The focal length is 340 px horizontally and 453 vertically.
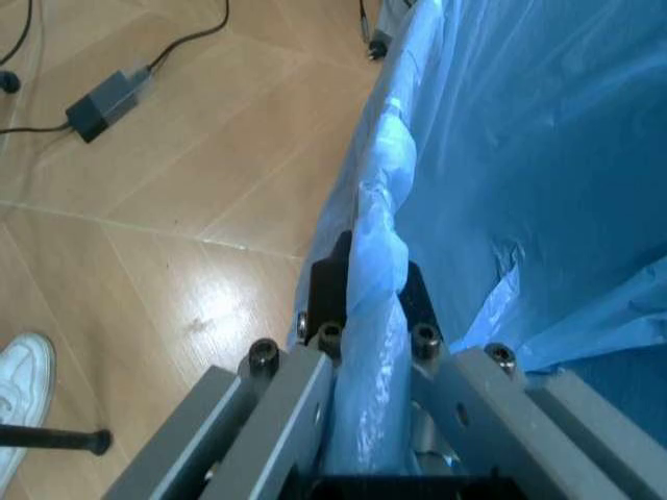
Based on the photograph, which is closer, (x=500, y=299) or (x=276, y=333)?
(x=500, y=299)

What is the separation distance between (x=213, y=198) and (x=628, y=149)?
27.56 inches

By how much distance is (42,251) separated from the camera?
0.647 meters

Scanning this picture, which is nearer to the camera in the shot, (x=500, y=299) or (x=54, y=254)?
(x=500, y=299)

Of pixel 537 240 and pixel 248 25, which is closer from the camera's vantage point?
pixel 537 240

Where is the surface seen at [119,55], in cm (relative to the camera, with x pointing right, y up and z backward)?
(-48.5, 32.4, -75.1)

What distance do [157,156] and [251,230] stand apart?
235 millimetres

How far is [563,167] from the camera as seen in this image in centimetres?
19.2

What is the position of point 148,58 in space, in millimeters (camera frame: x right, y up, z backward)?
(-425, 324, -764)

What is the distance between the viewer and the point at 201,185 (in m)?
0.733

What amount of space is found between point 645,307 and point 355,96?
0.741m

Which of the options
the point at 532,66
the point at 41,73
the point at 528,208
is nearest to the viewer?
the point at 532,66

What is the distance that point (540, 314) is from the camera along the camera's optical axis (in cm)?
23.8

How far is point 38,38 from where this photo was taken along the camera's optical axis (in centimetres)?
72.3

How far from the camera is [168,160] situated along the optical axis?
729 millimetres

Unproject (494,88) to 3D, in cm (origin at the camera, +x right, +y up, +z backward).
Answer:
(8.7, 6.6, -18.4)

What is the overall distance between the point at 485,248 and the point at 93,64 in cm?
86.5

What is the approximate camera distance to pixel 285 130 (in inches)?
31.42

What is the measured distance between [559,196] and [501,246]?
4.7 cm

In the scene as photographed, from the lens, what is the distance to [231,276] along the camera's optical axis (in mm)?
710

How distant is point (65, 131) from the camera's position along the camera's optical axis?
2.291 ft

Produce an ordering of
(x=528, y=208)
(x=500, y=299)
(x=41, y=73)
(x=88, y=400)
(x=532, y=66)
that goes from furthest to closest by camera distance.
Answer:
(x=41, y=73) > (x=88, y=400) > (x=500, y=299) > (x=528, y=208) > (x=532, y=66)

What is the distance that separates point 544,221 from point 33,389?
0.781 meters
